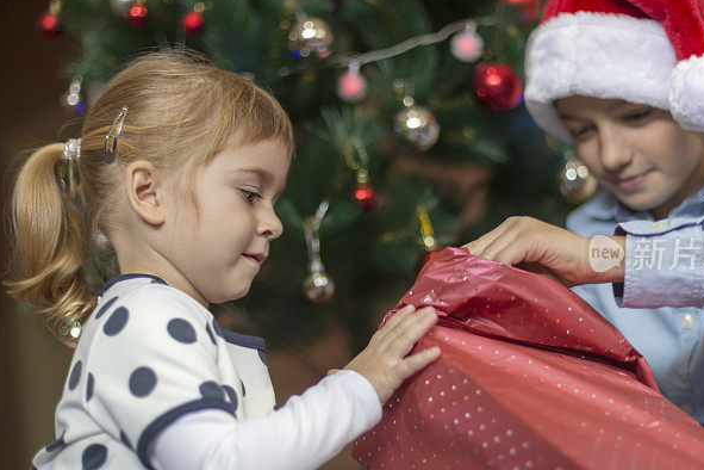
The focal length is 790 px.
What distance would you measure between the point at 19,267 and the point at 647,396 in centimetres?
72

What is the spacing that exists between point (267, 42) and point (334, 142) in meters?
0.19

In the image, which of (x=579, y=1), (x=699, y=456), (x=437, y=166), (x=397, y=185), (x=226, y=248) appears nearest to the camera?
(x=699, y=456)

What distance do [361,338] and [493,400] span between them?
0.96m

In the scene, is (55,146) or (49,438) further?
(49,438)

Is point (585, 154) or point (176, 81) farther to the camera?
point (585, 154)

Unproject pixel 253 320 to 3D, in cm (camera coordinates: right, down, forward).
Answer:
(-18, 15, 141)

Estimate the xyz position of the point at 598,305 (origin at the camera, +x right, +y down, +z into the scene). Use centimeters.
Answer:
(34, 10, 108)

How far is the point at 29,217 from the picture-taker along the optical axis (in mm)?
890

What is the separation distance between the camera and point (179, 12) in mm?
1303

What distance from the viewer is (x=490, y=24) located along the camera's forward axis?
130 centimetres

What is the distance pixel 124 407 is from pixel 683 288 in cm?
54

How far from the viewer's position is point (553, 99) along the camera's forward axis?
3.29 feet

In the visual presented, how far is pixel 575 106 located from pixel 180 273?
1.77 ft

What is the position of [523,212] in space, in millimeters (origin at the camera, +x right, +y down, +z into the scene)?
(323, -41, 1471)

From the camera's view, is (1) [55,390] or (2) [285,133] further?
(1) [55,390]

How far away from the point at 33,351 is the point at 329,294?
137cm

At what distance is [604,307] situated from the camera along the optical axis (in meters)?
1.07

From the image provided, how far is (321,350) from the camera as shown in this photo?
1.72 meters

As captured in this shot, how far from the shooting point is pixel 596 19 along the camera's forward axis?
95 centimetres

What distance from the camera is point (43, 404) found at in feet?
7.34

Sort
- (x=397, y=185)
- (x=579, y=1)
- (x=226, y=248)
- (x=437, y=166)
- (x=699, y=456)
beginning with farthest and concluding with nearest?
(x=437, y=166), (x=397, y=185), (x=579, y=1), (x=226, y=248), (x=699, y=456)

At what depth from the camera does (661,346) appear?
988 mm
